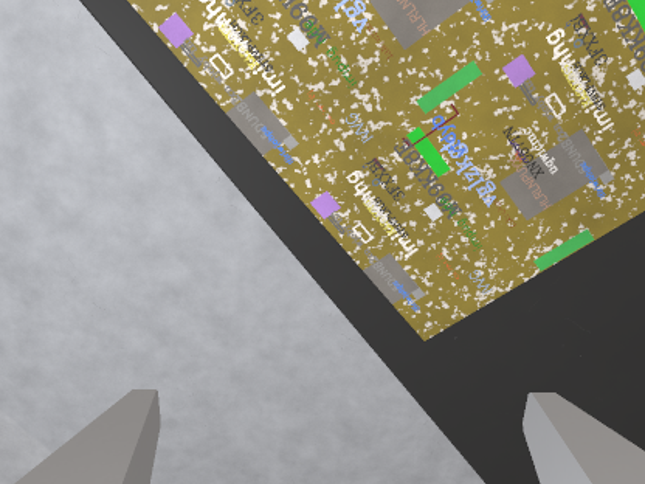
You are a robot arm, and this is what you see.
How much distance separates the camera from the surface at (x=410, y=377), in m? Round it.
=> around 0.55 m
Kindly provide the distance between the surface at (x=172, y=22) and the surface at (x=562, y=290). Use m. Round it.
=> around 0.33 m
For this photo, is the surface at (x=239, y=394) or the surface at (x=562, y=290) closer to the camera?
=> the surface at (x=562, y=290)
